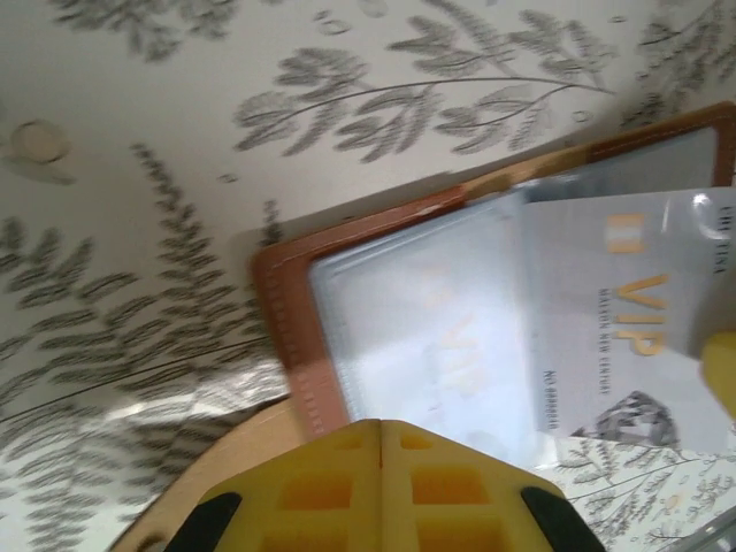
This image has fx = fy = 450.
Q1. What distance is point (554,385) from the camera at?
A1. about 5.7 inches

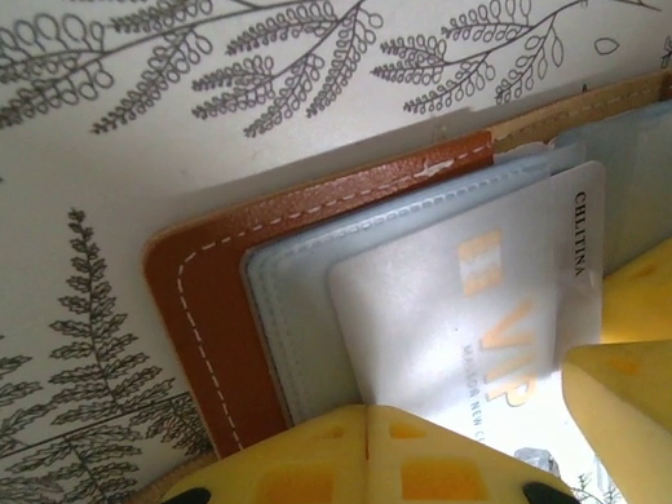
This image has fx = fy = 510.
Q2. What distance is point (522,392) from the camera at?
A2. about 4.3 inches

